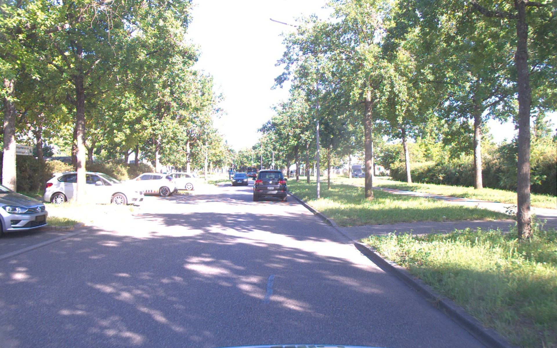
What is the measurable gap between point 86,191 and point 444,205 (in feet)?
46.4

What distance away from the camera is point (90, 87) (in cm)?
1897

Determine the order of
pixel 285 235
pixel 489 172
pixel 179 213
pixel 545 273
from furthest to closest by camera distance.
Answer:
pixel 489 172 → pixel 179 213 → pixel 285 235 → pixel 545 273

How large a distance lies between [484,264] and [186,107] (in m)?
30.2

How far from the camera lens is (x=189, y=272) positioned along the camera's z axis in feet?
23.5

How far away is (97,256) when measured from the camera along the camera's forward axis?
28.9ft

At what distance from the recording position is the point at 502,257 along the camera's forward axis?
6528mm

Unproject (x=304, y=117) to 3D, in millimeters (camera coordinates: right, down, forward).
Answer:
(2004, -4788, 43568)

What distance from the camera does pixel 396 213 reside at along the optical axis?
14.3 m

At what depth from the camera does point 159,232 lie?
470 inches

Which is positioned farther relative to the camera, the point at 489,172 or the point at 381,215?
the point at 489,172

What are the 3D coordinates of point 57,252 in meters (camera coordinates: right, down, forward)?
(-4.56, 1.55, 9.43)

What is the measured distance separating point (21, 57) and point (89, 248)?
5388 millimetres

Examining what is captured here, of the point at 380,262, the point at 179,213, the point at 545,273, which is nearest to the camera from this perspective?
the point at 545,273

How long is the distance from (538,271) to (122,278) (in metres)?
5.78

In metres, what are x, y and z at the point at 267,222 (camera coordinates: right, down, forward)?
(-0.49, 1.48, 14.13)

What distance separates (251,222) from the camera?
14.2 meters

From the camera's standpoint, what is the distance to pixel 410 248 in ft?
26.0

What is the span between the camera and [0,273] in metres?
7.55

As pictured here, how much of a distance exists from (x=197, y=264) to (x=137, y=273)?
1.03 meters

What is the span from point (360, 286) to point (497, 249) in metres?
2.47

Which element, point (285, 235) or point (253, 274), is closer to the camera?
point (253, 274)

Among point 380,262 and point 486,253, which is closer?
point 486,253
